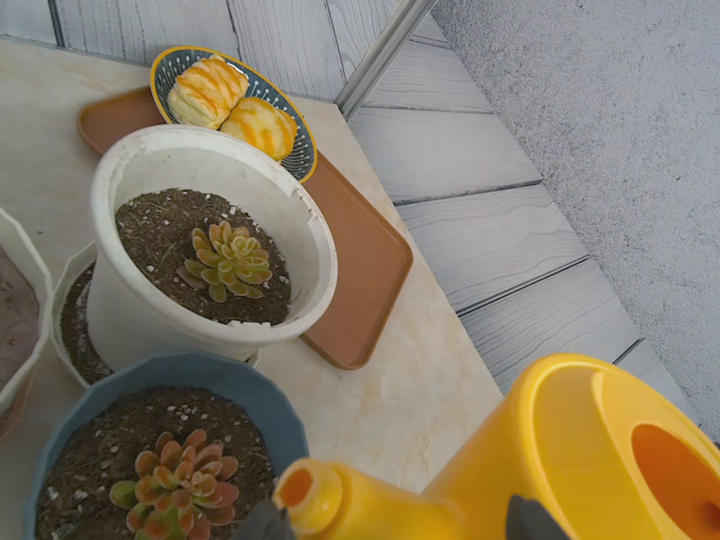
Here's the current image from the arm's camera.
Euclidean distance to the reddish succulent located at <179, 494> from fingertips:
17.9 centimeters
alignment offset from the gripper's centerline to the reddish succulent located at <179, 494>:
left 11.2 centimeters / down 11.0 centimeters
